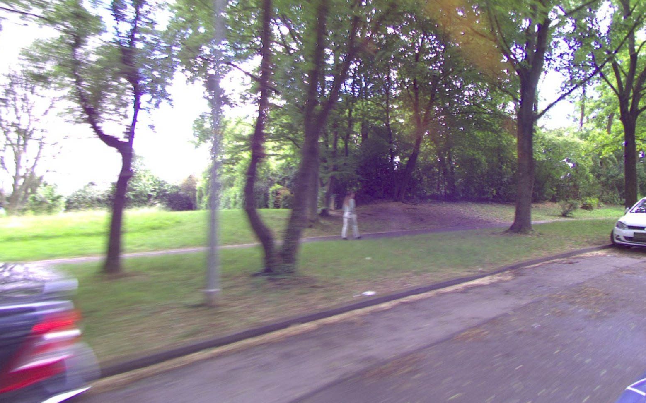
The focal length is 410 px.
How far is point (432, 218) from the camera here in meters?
21.0

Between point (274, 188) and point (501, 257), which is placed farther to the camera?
point (274, 188)

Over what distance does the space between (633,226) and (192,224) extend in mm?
13513

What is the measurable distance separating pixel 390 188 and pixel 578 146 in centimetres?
1297

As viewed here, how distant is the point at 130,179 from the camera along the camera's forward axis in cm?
687

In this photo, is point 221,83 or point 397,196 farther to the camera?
point 397,196

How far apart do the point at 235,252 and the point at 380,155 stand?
22836 millimetres

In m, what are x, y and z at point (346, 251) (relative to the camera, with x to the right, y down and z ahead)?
(0.52, 1.07, 9.14)

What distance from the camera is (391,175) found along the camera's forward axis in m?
26.9

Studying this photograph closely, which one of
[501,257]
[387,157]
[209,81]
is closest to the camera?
[209,81]

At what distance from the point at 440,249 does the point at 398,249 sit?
1016 millimetres

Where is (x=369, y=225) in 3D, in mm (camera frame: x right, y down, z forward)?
(2000, 1001, 17872)

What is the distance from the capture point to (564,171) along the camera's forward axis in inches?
1216

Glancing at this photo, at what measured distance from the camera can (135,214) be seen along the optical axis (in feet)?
55.2

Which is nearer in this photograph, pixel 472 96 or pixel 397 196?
pixel 397 196

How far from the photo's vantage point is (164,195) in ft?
160

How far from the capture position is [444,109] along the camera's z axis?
24938 mm

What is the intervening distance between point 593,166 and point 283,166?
24978 millimetres

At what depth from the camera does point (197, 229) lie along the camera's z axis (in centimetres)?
1431

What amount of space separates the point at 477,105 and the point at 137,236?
21.5 m

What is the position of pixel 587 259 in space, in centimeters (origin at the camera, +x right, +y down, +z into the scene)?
(582, 123, 931)

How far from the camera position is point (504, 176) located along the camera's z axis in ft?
97.0

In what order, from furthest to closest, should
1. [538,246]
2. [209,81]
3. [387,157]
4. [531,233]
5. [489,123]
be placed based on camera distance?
[387,157]
[489,123]
[531,233]
[538,246]
[209,81]
